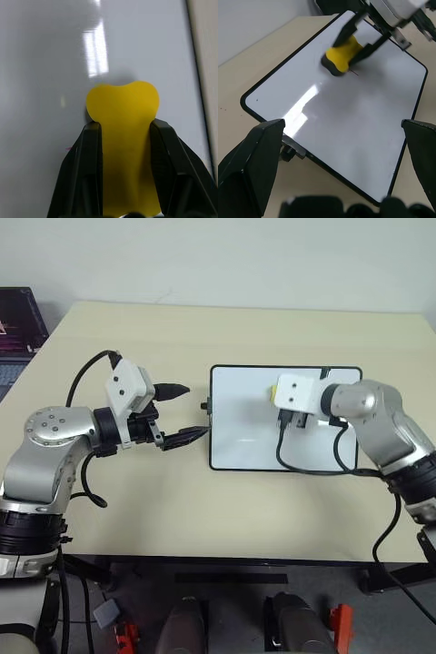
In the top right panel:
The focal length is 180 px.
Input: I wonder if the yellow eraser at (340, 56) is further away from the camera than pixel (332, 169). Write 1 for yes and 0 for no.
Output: 1
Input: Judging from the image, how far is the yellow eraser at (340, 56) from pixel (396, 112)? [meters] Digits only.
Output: 0.120
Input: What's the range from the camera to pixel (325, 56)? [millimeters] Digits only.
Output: 246
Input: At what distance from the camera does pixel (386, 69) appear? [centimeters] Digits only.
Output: 30.6
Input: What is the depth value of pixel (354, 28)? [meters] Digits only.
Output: 0.237
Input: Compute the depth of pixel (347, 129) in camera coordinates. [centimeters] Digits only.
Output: 22.7
